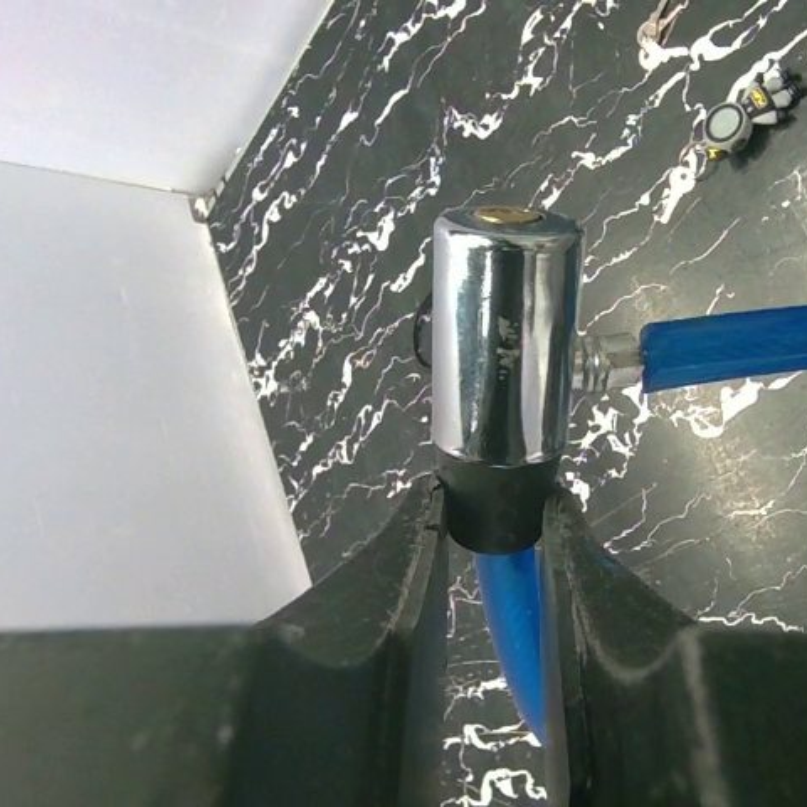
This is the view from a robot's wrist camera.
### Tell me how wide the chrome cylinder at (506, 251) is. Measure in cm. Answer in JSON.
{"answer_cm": 2.3}

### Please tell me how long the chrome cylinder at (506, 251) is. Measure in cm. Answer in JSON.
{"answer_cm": 4.2}

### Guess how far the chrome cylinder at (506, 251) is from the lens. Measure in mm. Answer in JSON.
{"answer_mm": 107}

